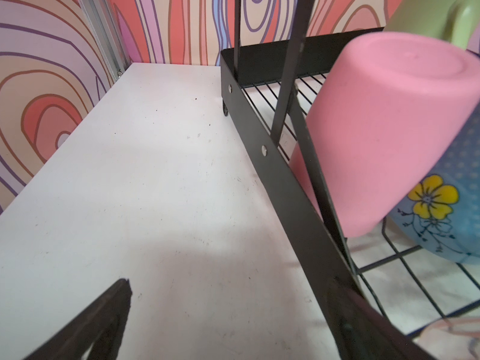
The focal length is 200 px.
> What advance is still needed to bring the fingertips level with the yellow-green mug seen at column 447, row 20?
It's 165 millimeters.
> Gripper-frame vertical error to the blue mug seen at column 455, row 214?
Approximately 15 millimeters up.
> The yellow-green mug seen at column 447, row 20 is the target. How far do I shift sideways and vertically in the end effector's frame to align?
Go 208 millimeters right and 126 millimeters up.
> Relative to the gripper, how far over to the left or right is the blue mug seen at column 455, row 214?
Should be 138 millimeters right.
